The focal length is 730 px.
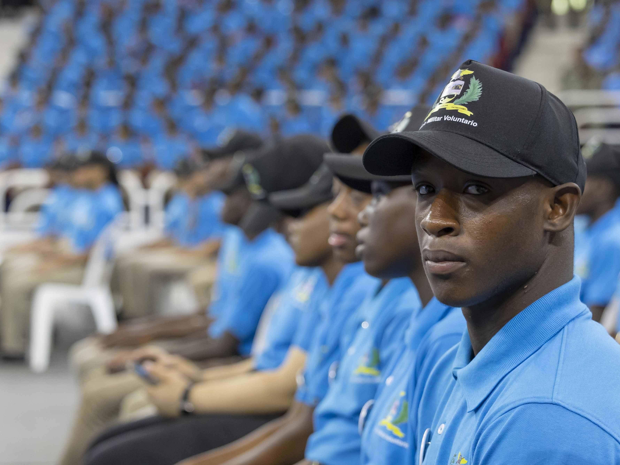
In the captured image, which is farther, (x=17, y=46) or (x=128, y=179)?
(x=17, y=46)

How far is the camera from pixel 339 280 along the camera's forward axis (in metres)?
2.09

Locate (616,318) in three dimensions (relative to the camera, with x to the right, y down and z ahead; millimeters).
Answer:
(1354, 380, 3222)

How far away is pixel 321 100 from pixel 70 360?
223 inches

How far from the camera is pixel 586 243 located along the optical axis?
3482 millimetres

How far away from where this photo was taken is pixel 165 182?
7.96 metres

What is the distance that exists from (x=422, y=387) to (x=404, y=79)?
10.1 metres

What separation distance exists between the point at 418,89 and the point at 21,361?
6846 millimetres

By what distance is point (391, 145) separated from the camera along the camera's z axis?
1022mm

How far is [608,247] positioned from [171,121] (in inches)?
308

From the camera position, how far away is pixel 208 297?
4.56m

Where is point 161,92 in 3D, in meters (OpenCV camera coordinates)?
(-2.28, -2.15, 11.30)

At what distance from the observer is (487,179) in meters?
0.94

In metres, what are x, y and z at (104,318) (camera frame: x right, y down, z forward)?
(-1.46, 0.61, 5.24)

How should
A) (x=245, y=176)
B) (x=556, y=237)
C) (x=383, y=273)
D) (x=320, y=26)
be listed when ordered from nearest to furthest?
(x=556, y=237), (x=383, y=273), (x=245, y=176), (x=320, y=26)

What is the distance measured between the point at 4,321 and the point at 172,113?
6.05m

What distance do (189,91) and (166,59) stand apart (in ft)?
3.97

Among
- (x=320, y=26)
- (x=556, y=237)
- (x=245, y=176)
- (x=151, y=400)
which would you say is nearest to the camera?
(x=556, y=237)

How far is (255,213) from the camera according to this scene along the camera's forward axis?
3.20 meters

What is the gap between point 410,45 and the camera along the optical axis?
11.9m

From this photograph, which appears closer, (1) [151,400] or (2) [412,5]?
(1) [151,400]

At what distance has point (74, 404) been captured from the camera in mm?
4531

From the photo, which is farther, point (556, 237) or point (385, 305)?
point (385, 305)
